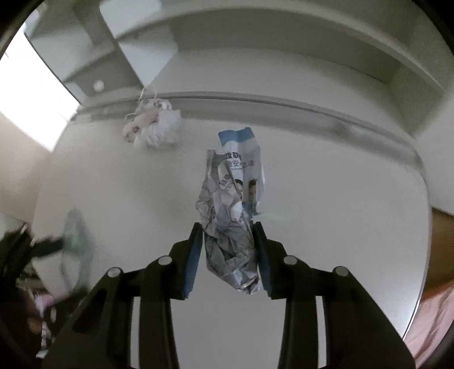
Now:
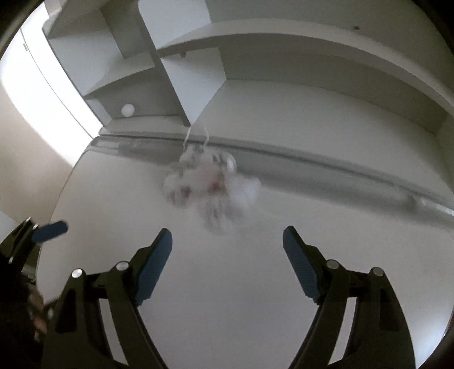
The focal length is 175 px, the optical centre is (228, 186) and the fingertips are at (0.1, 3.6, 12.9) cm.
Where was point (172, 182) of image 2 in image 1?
[127, 127]
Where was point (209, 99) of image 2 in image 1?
[161, 67]
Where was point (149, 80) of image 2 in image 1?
[114, 60]
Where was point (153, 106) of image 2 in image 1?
[118, 80]
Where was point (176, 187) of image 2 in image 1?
[130, 129]
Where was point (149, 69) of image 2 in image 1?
[113, 51]
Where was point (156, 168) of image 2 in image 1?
[119, 122]
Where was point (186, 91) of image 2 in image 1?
[141, 64]
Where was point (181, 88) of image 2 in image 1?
[136, 62]
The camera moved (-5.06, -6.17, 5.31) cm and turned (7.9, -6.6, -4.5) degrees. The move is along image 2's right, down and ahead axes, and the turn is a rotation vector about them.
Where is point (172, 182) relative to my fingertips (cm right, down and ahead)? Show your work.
Match in image 1: (127, 127)
Lens distortion: too large to triangulate
Estimated depth ≈ 19.7 cm
Right of the camera ≈ -6.6 cm
Down from the camera ≈ -0.4 cm
From the fingertips = (right, down, depth) − fingertips = (-6.6, -0.4, 19.7) − (0.1, 3.6, 12.9) = (-6.7, -4.0, 6.8) cm
Between the fingers? no
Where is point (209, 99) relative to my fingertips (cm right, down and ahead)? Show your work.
Match in image 1: (161, 67)
Lens distortion: too large to triangulate
Estimated depth ≈ 25.7 cm
Right of the camera ≈ -3.1 cm
Down from the camera ≈ -14.1 cm
From the fingertips = (right, down, depth) − fingertips = (-3.1, -14.1, 25.7) − (0.1, 3.6, 12.9) = (-3.2, -17.7, 12.8) cm
Between the fingers? no
